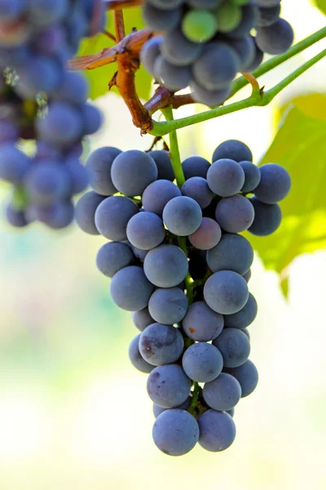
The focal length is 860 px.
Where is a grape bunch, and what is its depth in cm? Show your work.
Position in the image: (186, 278)
Endpoints: (166, 153), (203, 447)
Apparent size = √((203 − 166)² + (447 − 153)²) = 296 px
Actual size ≈ 10.9 cm
Distance from the camera = focal length × actual size / apparent size = 860 × 10.9 / 296 = 31.7 cm
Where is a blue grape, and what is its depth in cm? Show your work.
Position in the image: (102, 170)
Endpoints: (101, 194), (103, 147)
Apparent size = √((103 − 101)² + (194 − 147)²) = 47 px
Actual size ≈ 1.8 cm
Distance from the camera = focal length × actual size / apparent size = 860 × 1.8 / 47 = 32.9 cm
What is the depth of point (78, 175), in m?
0.206
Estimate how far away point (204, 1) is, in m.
0.211
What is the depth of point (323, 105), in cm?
41.8
